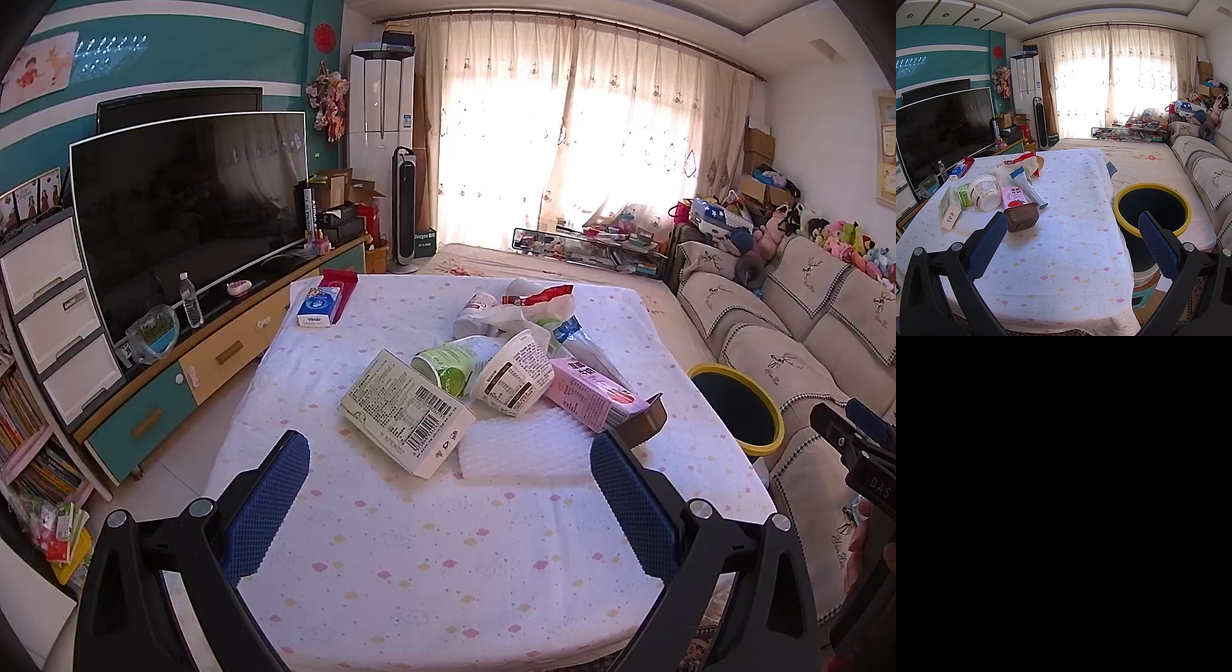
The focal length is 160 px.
Input: Say the depth of the brown tray at (1021, 217). In centimeters, please.
Output: Roughly 26.3 cm from the viewpoint.
Input: Give the depth of point (1075, 226) relative to the camera. In centimeters, please.
Output: I'd say 30.3 cm.
Input: Can you tell me which is farther away, point (1035, 173) or point (1182, 129)?
Output: Point (1182, 129) is further.
